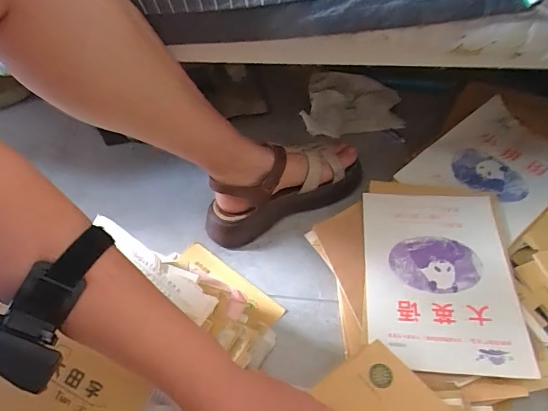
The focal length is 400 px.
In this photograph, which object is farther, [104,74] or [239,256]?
[239,256]

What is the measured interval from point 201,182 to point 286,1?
0.362 m

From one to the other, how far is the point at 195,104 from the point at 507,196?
1.584 ft

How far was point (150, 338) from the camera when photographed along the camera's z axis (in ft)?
0.975

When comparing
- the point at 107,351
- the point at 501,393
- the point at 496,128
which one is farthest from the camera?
the point at 496,128

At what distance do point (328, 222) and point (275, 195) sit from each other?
0.311ft

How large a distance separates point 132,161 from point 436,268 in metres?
0.595

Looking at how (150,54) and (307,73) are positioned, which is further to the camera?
(307,73)

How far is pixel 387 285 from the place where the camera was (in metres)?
0.520

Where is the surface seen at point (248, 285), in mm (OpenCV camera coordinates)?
(-37, 117, 584)

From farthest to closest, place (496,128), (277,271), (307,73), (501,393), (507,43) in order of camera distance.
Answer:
1. (307,73)
2. (496,128)
3. (277,271)
4. (501,393)
5. (507,43)

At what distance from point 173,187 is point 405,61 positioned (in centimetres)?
44.4

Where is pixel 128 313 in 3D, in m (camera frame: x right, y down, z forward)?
(-0.107, 0.079, 0.293)

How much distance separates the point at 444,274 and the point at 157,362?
0.390 metres

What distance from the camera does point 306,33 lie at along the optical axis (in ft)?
1.398

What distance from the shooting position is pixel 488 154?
662mm

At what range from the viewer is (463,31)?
1.310 feet

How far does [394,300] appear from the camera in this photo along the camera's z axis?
1.668 ft

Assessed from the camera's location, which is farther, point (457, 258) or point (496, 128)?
point (496, 128)

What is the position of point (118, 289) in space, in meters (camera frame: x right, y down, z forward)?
(-0.114, 0.062, 0.292)

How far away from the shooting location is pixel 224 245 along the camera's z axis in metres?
0.626

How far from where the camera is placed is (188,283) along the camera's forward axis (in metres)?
0.441

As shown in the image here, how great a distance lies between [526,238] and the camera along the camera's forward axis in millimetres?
570
